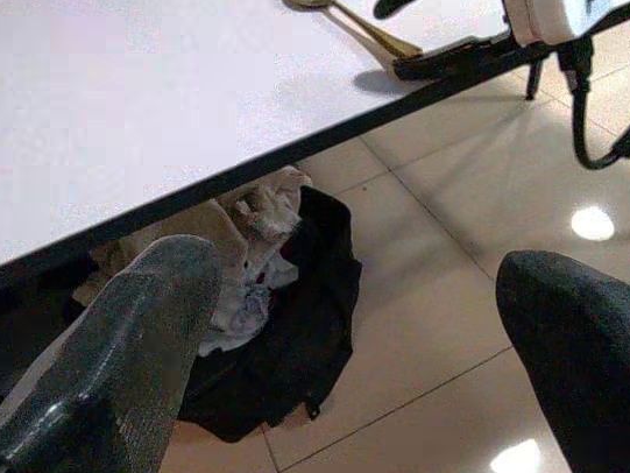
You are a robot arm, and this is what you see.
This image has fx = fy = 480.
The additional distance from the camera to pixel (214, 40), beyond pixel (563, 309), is 0.306 m.
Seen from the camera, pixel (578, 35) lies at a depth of 0.220 m.
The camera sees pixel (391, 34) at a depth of 0.348 m.
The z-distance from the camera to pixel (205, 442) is 0.890 m.
